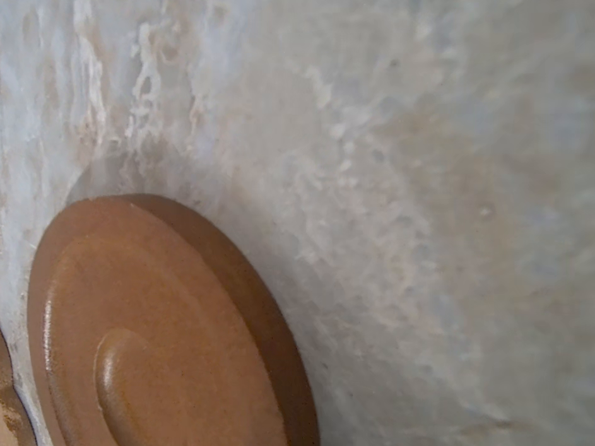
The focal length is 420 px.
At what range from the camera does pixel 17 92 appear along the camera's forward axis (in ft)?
0.473

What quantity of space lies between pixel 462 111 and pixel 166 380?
0.088 metres

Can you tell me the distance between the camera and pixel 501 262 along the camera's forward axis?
0.221 feet

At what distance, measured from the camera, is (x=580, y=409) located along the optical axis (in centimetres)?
6.3

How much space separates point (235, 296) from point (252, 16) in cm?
5.2

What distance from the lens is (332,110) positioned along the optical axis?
0.266 ft

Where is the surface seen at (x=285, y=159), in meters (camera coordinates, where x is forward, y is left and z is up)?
(0.088, 0.003, 0.011)

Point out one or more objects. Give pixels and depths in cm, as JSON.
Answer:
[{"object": "brown wooden coaster", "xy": [158, 395], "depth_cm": 10.9}]

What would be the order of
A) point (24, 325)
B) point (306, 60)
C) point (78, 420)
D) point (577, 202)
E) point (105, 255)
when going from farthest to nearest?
point (24, 325), point (78, 420), point (105, 255), point (306, 60), point (577, 202)

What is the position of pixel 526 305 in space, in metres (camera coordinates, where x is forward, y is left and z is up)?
(0.066, -0.034, -0.012)

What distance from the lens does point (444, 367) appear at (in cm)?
7.3

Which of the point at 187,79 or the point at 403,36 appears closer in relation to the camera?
the point at 403,36

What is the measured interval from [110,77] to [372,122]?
76mm

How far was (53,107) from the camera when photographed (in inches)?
5.21

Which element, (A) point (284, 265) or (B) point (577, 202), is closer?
(B) point (577, 202)

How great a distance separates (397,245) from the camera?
76 millimetres

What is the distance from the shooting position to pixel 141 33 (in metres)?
0.107

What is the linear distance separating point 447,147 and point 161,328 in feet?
0.243
